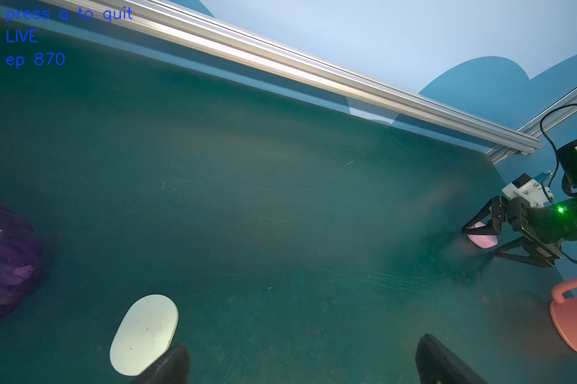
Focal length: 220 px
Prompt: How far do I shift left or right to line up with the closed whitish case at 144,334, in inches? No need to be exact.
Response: 5 in to the left.

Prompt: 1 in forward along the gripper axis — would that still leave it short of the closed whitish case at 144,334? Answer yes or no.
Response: Yes.

